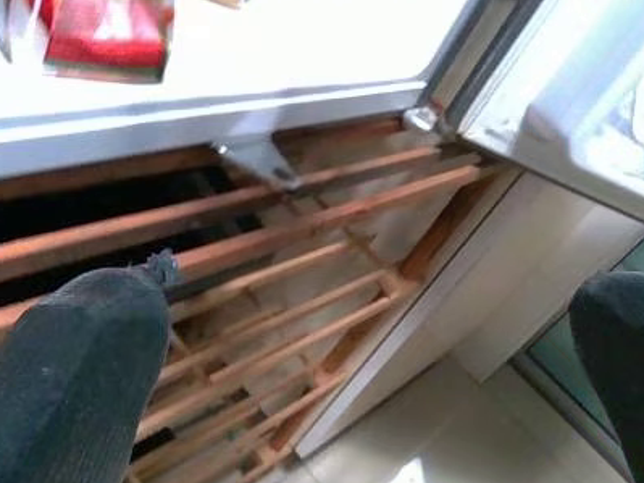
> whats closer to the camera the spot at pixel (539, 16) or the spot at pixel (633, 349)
The spot at pixel (633, 349).
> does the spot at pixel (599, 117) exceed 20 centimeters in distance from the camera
Yes.
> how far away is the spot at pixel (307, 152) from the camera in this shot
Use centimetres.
43.7 centimeters.
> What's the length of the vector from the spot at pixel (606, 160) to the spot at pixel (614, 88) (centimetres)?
5.4 centimeters.
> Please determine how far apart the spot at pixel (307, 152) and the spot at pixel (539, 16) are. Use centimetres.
17.9 centimeters.
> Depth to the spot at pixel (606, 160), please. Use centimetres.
43.0 centimeters.
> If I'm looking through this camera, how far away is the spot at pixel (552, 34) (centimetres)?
43.7 centimeters.
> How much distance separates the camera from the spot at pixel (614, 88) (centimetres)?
39.6 centimeters.
